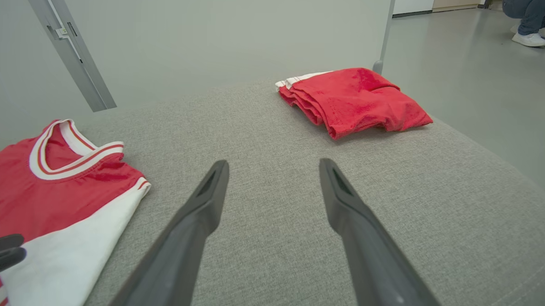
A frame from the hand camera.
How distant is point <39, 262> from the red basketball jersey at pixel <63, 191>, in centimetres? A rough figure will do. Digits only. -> 7
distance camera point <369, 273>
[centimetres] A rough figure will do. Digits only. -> 7
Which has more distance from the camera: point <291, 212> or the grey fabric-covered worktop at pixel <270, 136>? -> grey fabric-covered worktop at pixel <270, 136>
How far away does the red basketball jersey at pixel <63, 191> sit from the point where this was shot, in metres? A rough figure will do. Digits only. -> 0.22
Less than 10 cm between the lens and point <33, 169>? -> no
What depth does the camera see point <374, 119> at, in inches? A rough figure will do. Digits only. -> 11
